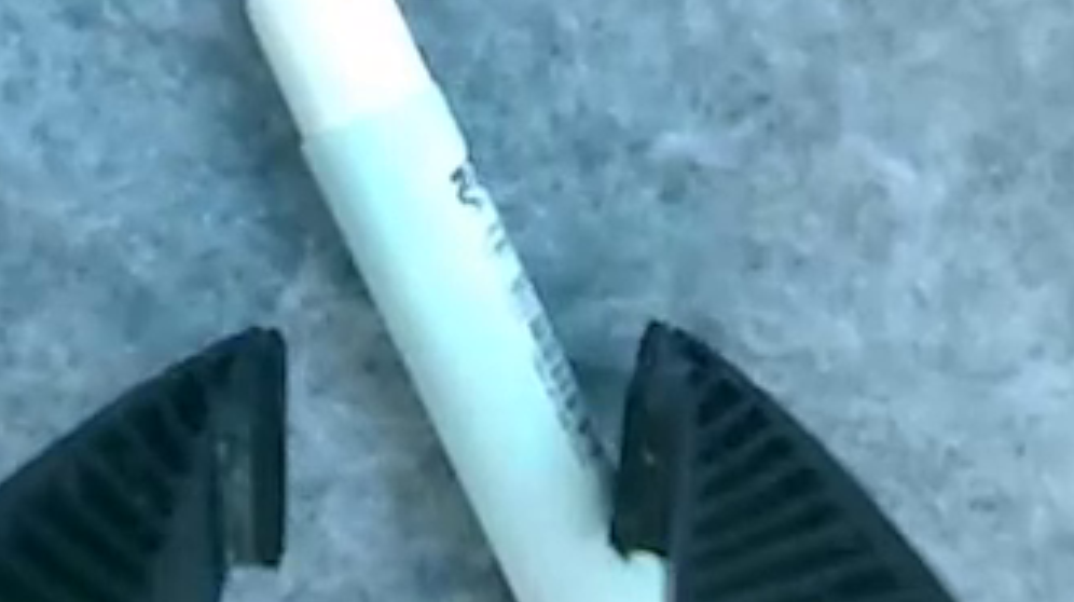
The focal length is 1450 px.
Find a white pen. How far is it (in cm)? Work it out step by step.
Pixel: (402, 173)
Edge pixels: (426, 410), (564, 356)
Size in pixels = sqrt((564 - 426)^2 + (410 - 356)^2) = 148 px
True size: about 1.2 cm
Depth = focal length * true size / size in pixels = 1450 * 1.2 / 148 = 11.8 cm
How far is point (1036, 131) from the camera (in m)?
0.12
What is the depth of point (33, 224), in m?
0.12
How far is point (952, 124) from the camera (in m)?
0.12
